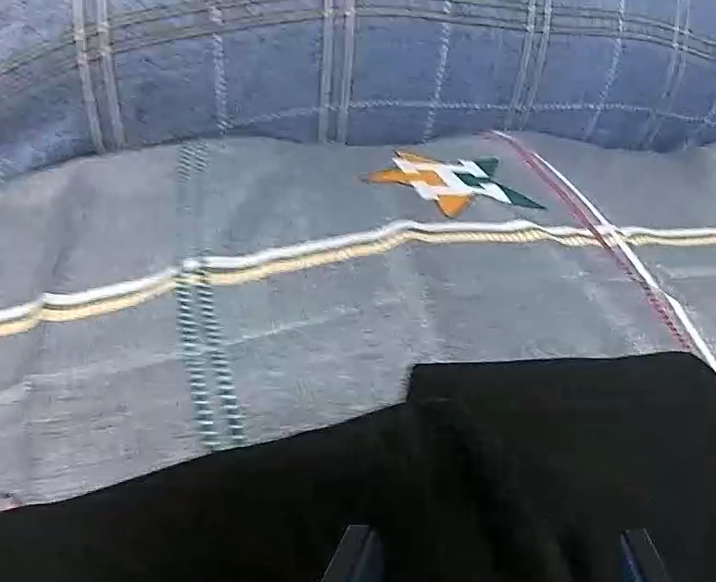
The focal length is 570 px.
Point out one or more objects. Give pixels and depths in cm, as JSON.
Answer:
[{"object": "bedsheet", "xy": [280, 321], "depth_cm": 24.3}]

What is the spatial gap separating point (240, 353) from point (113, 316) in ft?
0.210

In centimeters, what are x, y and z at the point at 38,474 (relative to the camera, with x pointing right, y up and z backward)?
(-12.1, -5.8, -18.0)

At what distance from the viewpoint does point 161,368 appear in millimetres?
218

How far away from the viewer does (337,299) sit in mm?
255

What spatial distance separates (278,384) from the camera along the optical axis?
21.8cm

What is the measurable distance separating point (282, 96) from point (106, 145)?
122 millimetres

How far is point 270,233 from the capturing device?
0.289 m

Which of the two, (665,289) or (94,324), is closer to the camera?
(94,324)

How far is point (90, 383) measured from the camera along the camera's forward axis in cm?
21.0

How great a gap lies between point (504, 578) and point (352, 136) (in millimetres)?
341

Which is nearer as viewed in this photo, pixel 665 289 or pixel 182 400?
pixel 182 400

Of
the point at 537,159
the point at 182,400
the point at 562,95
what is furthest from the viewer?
the point at 562,95

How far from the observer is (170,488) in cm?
15.3

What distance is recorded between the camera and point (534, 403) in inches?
7.48

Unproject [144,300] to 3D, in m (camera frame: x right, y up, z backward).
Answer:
(-0.096, -0.001, -0.245)

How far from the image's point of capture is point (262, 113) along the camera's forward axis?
0.380 m

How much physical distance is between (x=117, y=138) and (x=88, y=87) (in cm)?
4.2
